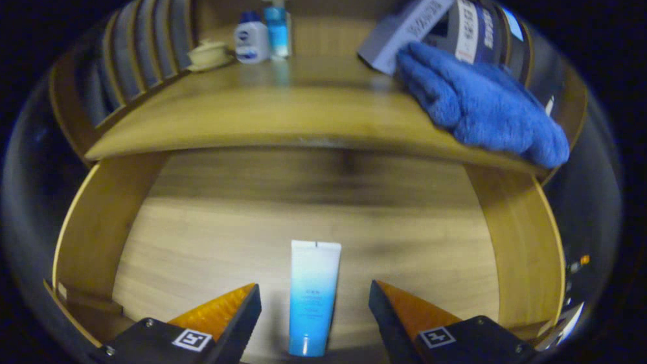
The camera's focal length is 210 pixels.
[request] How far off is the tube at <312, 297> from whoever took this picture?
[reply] The scene depth at the tube at <312, 297> is 147 millimetres.
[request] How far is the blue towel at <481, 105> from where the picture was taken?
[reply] The blue towel at <481, 105> has a depth from the camera of 122 millimetres.
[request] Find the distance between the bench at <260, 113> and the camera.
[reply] The picture puts the bench at <260, 113> at a depth of 169 millimetres.
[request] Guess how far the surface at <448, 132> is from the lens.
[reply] The surface at <448, 132> appears at a camera distance of 168 millimetres.
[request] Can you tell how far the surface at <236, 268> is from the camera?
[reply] Along the camera's viewing axis, the surface at <236, 268> is 190 millimetres out.
